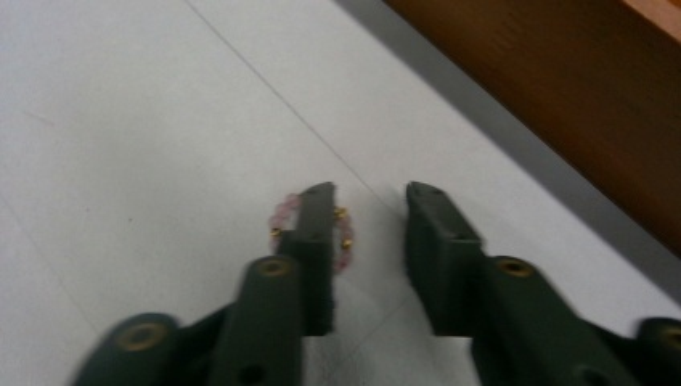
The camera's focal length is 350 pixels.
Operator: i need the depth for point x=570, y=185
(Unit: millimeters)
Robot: 114
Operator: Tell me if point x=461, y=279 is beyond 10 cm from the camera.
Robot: no
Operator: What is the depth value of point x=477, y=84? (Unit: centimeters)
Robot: 12.3
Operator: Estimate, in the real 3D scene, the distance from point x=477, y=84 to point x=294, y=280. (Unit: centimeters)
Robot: 9.8
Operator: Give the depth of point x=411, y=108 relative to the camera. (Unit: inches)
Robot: 4.8
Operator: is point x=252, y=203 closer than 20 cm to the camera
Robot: yes
